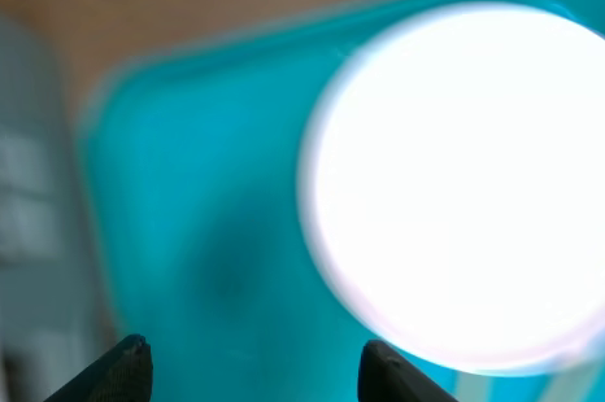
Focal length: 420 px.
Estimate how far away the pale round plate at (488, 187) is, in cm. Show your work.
Real span ≈ 19.3 cm
Edge pixels: (483, 3), (483, 374)
Span in pixels = 374 − 3 = 371 px
Distance = focal length × real span / span in pixels = 420 × 19.3 / 371 = 21.8 cm
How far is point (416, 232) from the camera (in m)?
0.231
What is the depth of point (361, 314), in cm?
23.1
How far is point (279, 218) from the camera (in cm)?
24.2
